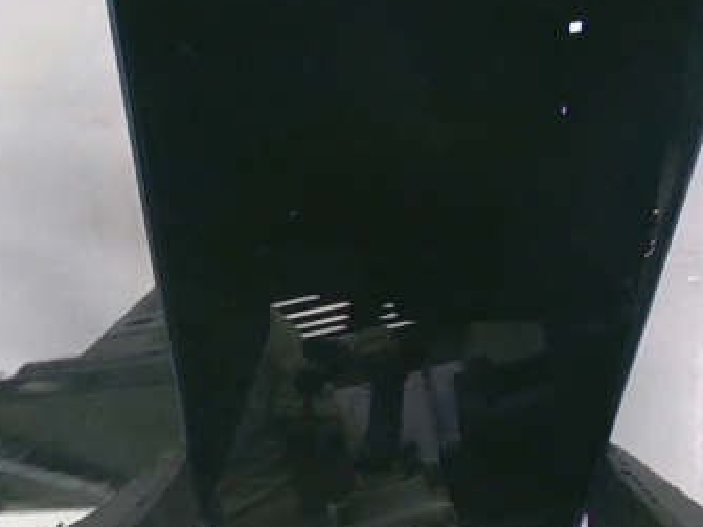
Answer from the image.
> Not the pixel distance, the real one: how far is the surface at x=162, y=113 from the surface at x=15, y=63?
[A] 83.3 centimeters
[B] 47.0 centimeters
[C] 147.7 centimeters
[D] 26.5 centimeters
[D]
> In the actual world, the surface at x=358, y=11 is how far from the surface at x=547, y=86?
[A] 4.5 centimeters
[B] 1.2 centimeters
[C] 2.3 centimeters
[C]
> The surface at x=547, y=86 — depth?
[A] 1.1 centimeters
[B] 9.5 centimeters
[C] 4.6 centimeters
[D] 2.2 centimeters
[B]
